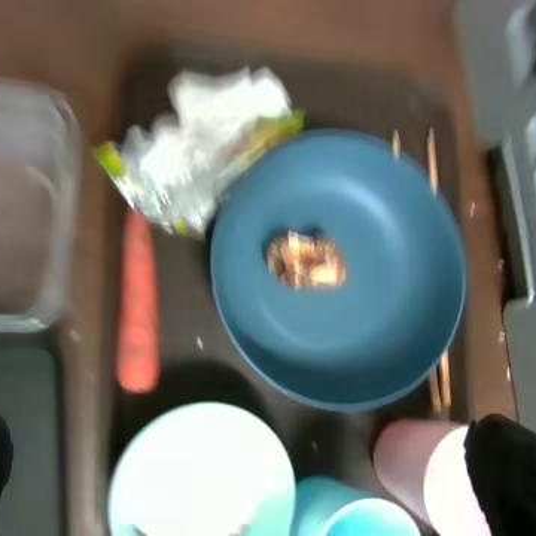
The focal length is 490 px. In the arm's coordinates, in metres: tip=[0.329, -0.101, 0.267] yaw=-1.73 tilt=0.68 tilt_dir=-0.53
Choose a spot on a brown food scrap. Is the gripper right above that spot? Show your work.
Brown food scrap: at (304, 258)
Going straight down, the gripper lands at: (141, 376)
Error right in the picture ≈ 0.120 m
Error up in the picture ≈ 0.088 m
Picture right, in the arm's axes = (cos(yaw), sin(yaw)) = (cos(-1.73), sin(-1.73)) = (-0.159, -0.987)
Picture up, in the arm's axes = (-sin(yaw), cos(yaw)) = (0.987, -0.159)
Move = error right * picture right + error up * picture up = 0.120 * (-0.159, -0.987) + 0.088 * (0.987, -0.159) = (0.068, -0.132) m
Target = tip + move = (0.329, -0.101) + (0.068, -0.132) = (0.397, -0.233) m
Length of the move = sqrt(0.068^2 + (-0.132)^2) = 0.148 m
Lined up (within 0.02 m)? 0.148 >= 0.02, so no
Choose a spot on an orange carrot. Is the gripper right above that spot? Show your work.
Orange carrot: at (139, 343)
Going straight down, the gripper lands at: (141, 376)
Error right in the picture ≈ -0.002 m
Error up in the picture ≈ 0.022 m
Picture right, in the arm's axes = (cos(yaw), sin(yaw)) = (cos(-1.73), sin(-1.73)) = (-0.159, -0.987)
Picture up, in the arm's axes = (-sin(yaw), cos(yaw)) = (0.987, -0.159)
Move = error right * picture right + error up * picture up = -0.002 * (-0.159, -0.987) + 0.022 * (0.987, -0.159) = (0.022, -0.002) m
Target = tip + move = (0.329, -0.101) + (0.022, -0.002) = (0.351, -0.103) m
Length of the move = sqrt(0.022^2 + (-0.002)^2) = 0.022 m
Lined up (within 0.02 m)? 0.022 >= 0.02, so no
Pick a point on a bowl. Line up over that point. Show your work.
Bowl: at (344, 343)
Going straight down, the gripper lands at: (141, 376)
Error right in the picture ≈ 0.163 m
Error up in the picture ≈ 0.024 m
Picture right, in the arm's axes = (cos(yaw), sin(yaw)) = (cos(-1.73), sin(-1.73)) = (-0.159, -0.987)
Picture up, in the arm's axes = (-sin(yaw), cos(yaw)) = (0.987, -0.159)
Move = error right * picture right + error up * picture up = 0.163 * (-0.159, -0.987) + 0.024 * (0.987, -0.159) = (-0.002, -0.165) m
Target = tip + move = (0.329, -0.101) + (-0.002, -0.165) = (0.327, -0.266) m
Length of the move = sqrt((-0.002)^2 + (-0.165)^2) = 0.165 m
Lined up before the move (within 0.02 m)? 0.165 >= 0.02, so no
